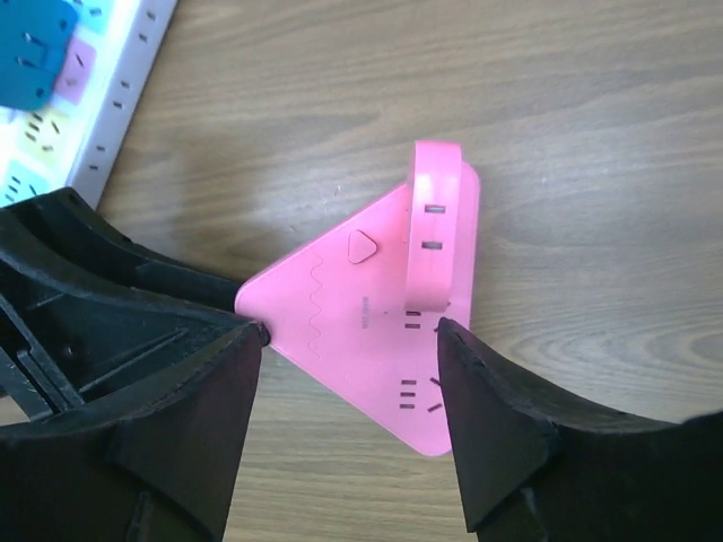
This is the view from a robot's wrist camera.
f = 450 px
Q1. Check: the spot at <175, 245> nearer than 40 cm to camera?
A1. yes

Q2. Estimate the real-world distance between the spot at <78, 25> and the spot at <229, 16>. [centimetres]
A2. ~8 cm

Q3. How far is the spot at <78, 25> from me, looking through this camera? [centimetres]
A3. ~25 cm

Q4. Tell me how far into the scene the spot at <496, 180> sits, measured from the camera. [centimetres]
A4. ~24 cm

